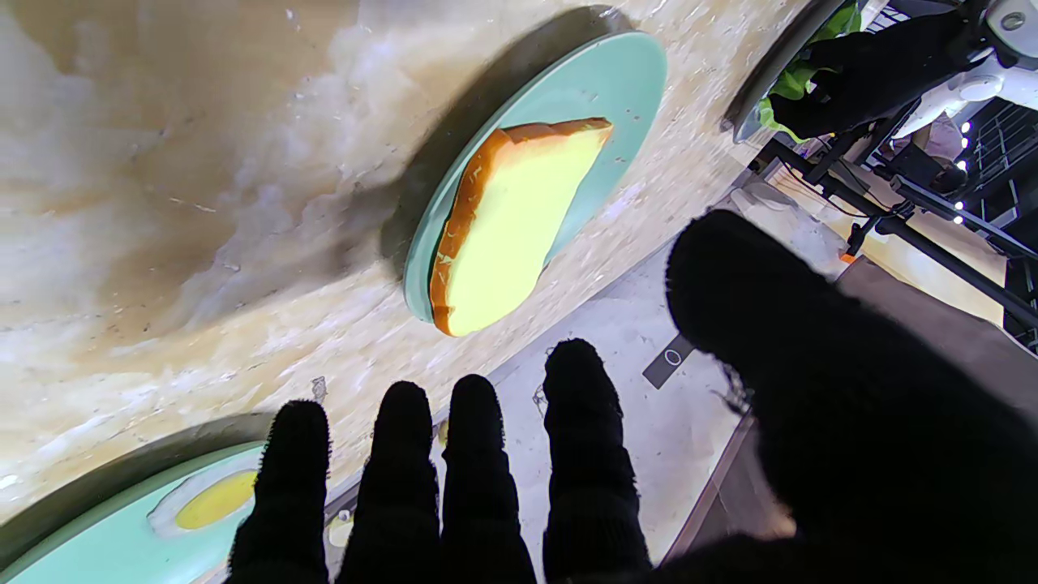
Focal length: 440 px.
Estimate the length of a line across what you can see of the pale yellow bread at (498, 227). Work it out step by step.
Physical size ≈ 12.4 cm
Endpoints: (446, 333), (550, 125)
Size in the image = √((550 - 446)² + (333 - 125)²) = 233 px
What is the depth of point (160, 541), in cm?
23.9
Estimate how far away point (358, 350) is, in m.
0.269
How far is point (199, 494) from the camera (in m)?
0.233
